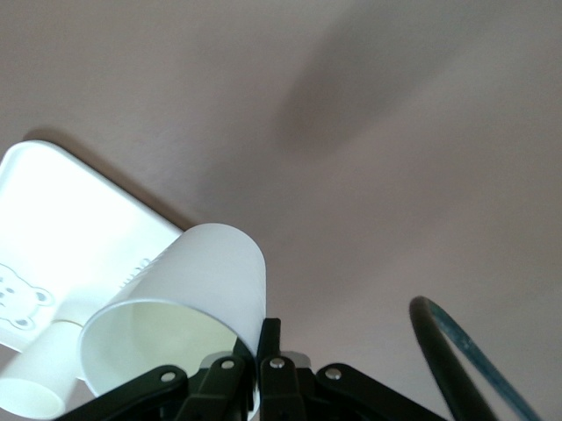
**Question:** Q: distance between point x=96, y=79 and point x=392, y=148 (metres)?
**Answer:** ~0.244 metres

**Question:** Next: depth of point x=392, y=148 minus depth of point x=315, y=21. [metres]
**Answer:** ~0.046 metres

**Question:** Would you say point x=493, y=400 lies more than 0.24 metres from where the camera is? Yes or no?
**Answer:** yes

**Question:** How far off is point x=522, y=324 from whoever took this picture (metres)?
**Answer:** ~0.384 metres

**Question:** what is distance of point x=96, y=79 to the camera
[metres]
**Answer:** ~0.264 metres

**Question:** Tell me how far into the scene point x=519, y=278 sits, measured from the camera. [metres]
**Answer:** ~0.350 metres

